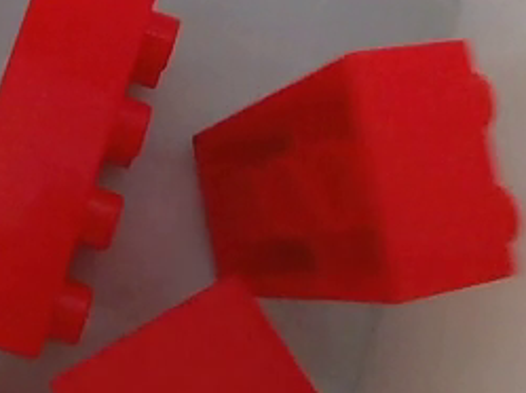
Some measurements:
> Moving the red block near (96, 39) the greatest distance sideways to touch a side border, which border, right or left, would it touch?
right
> Printed on a clear overhead transparency and flipped over, which side of the red lego near (349, 186) would the red block near (96, 39) show up on, left or right?
right
> If this photo were turned upside down, which would then appear higher in it: the red block near (96, 39) or the red lego near (349, 186)?
the red lego
